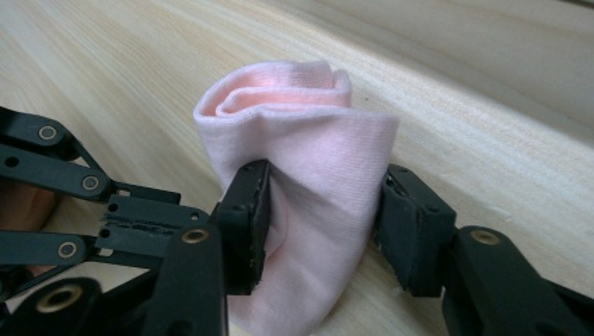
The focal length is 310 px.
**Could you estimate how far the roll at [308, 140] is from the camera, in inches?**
roughly 3.1 inches

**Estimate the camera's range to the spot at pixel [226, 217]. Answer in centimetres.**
roughly 6.6 centimetres

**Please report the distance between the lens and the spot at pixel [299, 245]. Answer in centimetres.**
roughly 9.0 centimetres

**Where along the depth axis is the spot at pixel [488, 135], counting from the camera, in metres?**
roughly 0.106 metres

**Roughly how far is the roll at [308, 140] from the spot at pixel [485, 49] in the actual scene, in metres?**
roughly 0.084 metres

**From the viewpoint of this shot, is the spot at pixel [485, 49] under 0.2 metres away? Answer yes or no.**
yes

